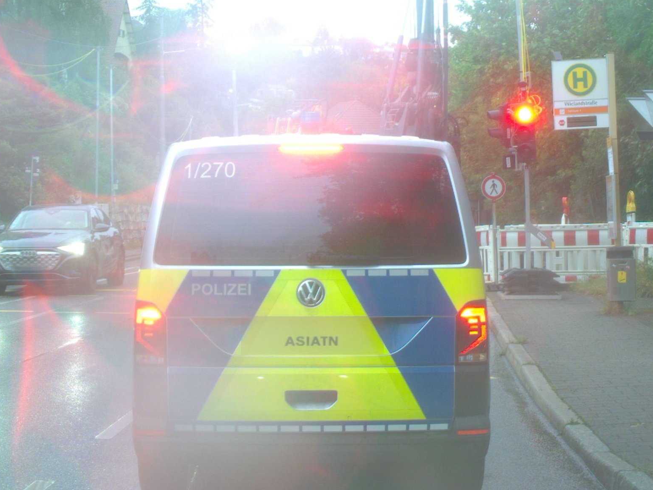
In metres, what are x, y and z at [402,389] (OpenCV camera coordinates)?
(0.37, 0.69, 7.00)

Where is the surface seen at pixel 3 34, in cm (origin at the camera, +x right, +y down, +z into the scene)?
(-1084, -704, 4854)

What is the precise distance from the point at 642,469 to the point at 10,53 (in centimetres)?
4178

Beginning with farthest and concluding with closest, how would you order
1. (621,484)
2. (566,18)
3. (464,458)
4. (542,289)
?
(566,18)
(542,289)
(621,484)
(464,458)

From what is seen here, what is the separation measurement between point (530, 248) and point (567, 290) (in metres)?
2.27

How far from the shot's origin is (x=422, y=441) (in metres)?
7.04

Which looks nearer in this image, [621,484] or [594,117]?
[621,484]

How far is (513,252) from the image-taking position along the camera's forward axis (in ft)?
79.3

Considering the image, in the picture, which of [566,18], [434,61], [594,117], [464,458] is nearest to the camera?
[464,458]

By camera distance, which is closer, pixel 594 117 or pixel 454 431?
pixel 454 431

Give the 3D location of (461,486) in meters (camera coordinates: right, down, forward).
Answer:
(0.68, 1.21, 7.34)

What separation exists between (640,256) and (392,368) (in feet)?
41.5

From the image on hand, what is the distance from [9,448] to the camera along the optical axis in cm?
968

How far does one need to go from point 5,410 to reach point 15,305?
11.4 meters

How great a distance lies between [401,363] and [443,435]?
0.41m

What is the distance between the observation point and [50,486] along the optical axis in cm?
827

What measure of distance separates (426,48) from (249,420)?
5161cm

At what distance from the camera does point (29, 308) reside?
71.4 feet

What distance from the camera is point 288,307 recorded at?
7.05 metres

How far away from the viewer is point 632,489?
7.71 meters

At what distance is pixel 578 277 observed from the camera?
24003 mm

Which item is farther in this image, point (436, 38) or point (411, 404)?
point (436, 38)

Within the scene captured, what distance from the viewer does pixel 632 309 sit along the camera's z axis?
19.0m
